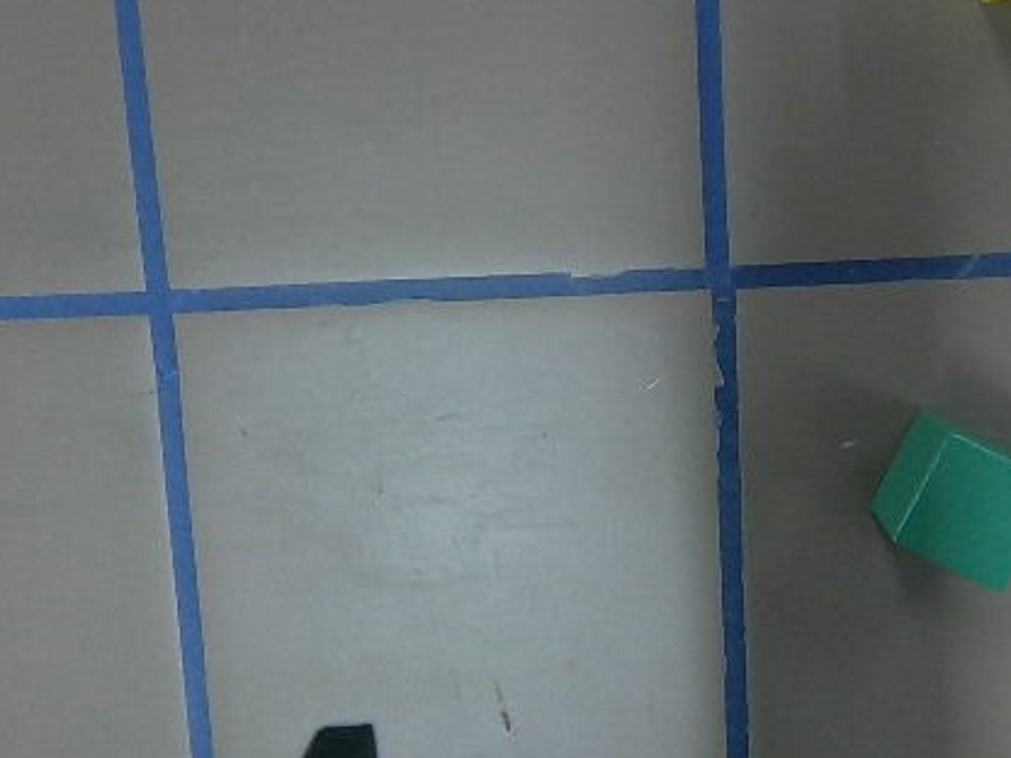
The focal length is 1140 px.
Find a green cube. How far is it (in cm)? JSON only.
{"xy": [963, 504], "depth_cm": 43.7}
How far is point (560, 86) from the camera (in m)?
0.468
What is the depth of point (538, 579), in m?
0.503
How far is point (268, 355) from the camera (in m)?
0.490
